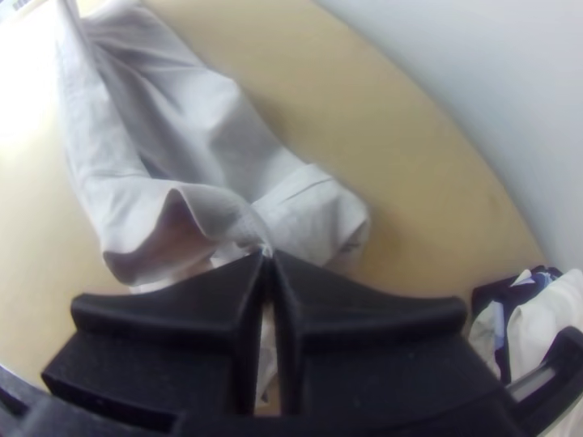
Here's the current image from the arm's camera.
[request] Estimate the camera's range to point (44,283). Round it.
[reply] 0.21 m
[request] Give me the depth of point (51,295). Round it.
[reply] 0.21 m
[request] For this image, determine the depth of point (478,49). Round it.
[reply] 0.29 m
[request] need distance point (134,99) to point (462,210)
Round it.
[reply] 0.40 m
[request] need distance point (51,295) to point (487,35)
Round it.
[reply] 0.65 m
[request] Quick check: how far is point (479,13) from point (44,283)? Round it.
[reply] 0.65 m
